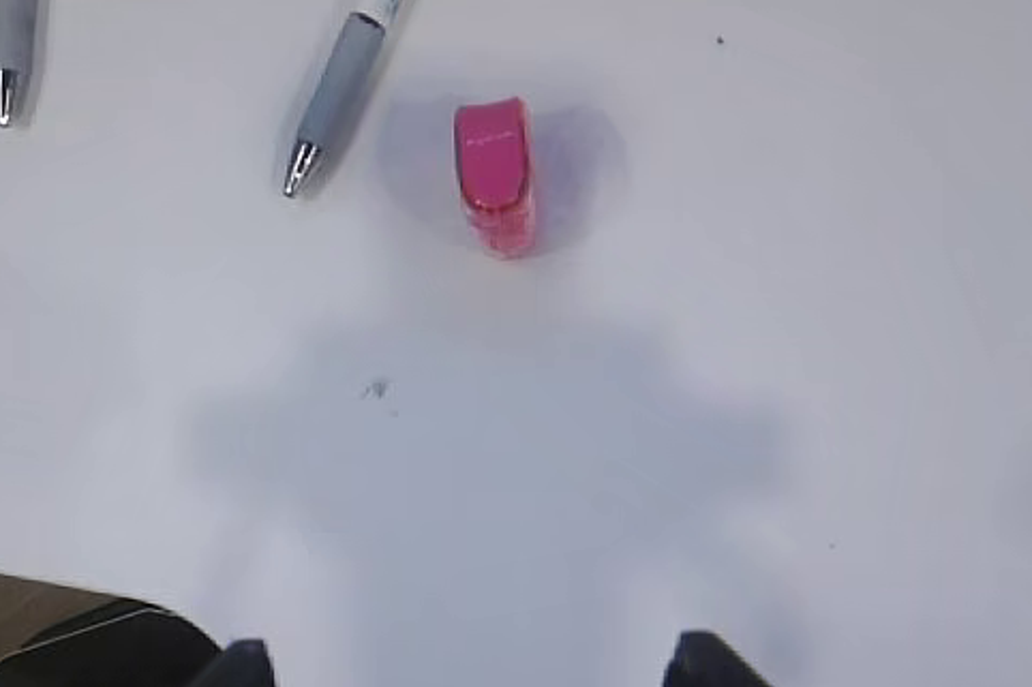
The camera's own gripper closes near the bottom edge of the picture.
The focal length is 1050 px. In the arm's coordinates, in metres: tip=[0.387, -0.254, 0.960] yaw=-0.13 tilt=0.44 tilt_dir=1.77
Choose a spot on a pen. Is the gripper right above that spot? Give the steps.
Pen: at (350, 67)
Spot straight below the gripper: (542, 528)
Gap right in the picture: about -0.057 m
Gap up in the picture: about 0.133 m
Picture right, in the arm's axes = (cos(yaw), sin(yaw)) = (cos(-0.13), sin(-0.13)) = (0.992, -0.130)
Picture up, in the arm's axes = (-sin(yaw), cos(yaw)) = (0.130, 0.992)
Move = gap right * picture right + gap up * picture up = -0.057 * (0.992, -0.130) + 0.133 * (0.130, 0.992) = (-0.039, 0.139) m
New position = tip + move = (0.387, -0.254) + (-0.039, 0.139) = (0.348, -0.115) m
Distance to move = sqrt((-0.039)^2 + 0.139^2) = 0.144 m
Lined up (within 0.02 m)? 0.144 >= 0.02, so no
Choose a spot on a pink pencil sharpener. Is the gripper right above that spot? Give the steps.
Pink pencil sharpener: at (493, 153)
Spot straight below the gripper: (542, 528)
Gap right in the picture: about -0.012 m
Gap up in the picture: about 0.099 m
Picture right, in the arm's axes = (cos(yaw), sin(yaw)) = (cos(-0.13), sin(-0.13)) = (0.992, -0.130)
Picture up, in the arm's axes = (-sin(yaw), cos(yaw)) = (0.130, 0.992)
Move = gap right * picture right + gap up * picture up = -0.012 * (0.992, -0.130) + 0.099 * (0.130, 0.992) = (0.001, 0.100) m
New position = tip + move = (0.387, -0.254) + (0.001, 0.100) = (0.388, -0.154) m
Distance to move = sqrt(0.001^2 + 0.100^2) = 0.100 m
Lined up (within 0.02 m)? 0.100 >= 0.02, so no
